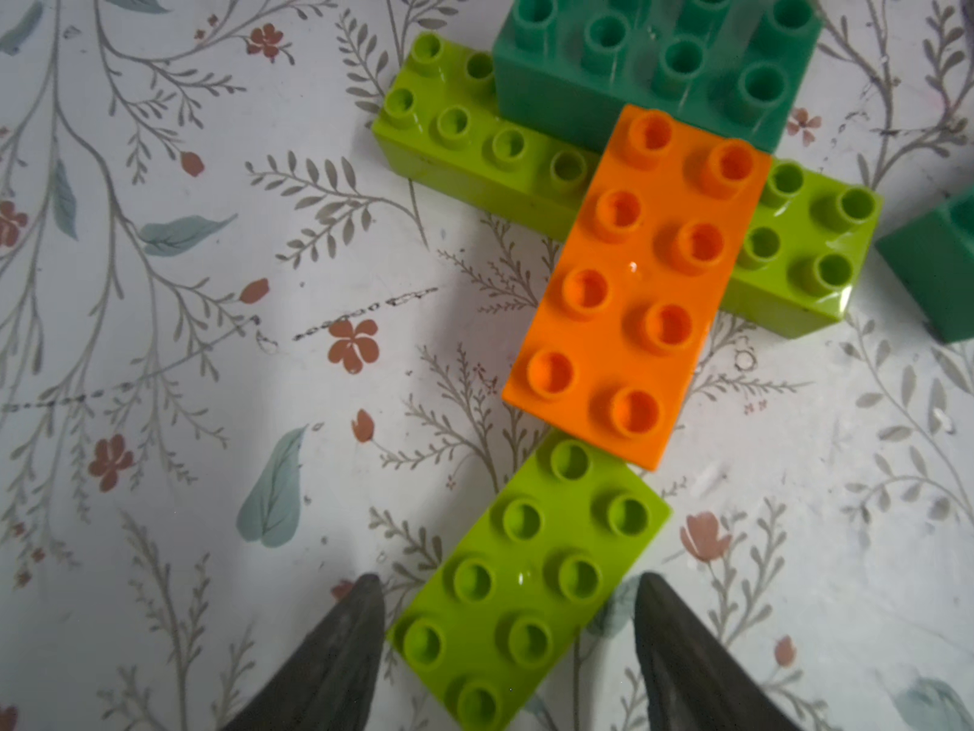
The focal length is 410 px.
Q: To get my fingers lined up with the orange brick near (x=636, y=285), which way and how far do I move sideways (inches)?
A: 0.9 in to the right
Q: Which way and how far, on each of its three axes, should the hand travel to reach the dark green brick near (x=655, y=63) (inches)?
A: 1.2 in to the right, then 4.0 in up, then 1.8 in forward
Q: So how far away from us is the orange brick near (x=636, y=285) in this picture (inches)?
A: 3.2 in
Q: If I want the jaws centered on the orange brick near (x=636, y=285) vertically in the wrist view, how far up or down do I go (inches)?
A: 2.5 in up
